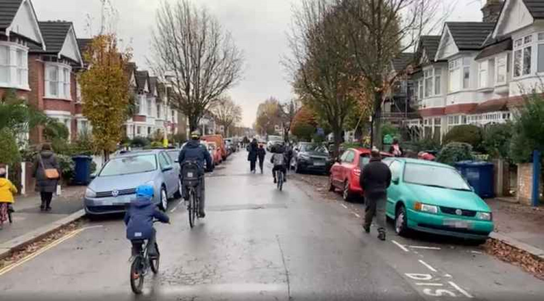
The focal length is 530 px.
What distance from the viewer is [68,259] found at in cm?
841

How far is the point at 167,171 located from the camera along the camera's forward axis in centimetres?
1457

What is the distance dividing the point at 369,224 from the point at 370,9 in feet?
38.5

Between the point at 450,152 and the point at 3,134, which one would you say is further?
the point at 450,152

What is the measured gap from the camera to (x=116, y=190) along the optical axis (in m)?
12.2

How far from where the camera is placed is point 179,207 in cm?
1441

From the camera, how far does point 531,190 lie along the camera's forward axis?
1434 cm

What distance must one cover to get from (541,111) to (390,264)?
27.6ft

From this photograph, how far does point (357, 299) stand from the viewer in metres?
6.12

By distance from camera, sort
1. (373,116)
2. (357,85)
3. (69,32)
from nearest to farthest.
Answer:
1. (373,116)
2. (357,85)
3. (69,32)

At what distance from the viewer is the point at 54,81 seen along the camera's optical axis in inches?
1155

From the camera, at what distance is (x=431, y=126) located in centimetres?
3534

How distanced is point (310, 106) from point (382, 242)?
24.9 metres

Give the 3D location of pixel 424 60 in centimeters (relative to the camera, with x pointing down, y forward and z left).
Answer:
(-469, 2761, -797)

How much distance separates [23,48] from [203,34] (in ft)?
60.0

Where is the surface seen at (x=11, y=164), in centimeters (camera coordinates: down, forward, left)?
(40, 1539, 758)

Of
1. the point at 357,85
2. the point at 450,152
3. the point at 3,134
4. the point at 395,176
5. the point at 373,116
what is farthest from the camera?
the point at 357,85

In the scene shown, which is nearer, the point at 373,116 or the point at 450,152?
the point at 450,152

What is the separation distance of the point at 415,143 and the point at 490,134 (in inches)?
241

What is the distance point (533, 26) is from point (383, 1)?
720cm

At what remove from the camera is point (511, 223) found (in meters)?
11.9

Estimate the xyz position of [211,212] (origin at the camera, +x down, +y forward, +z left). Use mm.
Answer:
(1526, 13008, 1492)

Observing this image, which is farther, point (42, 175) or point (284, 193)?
point (284, 193)
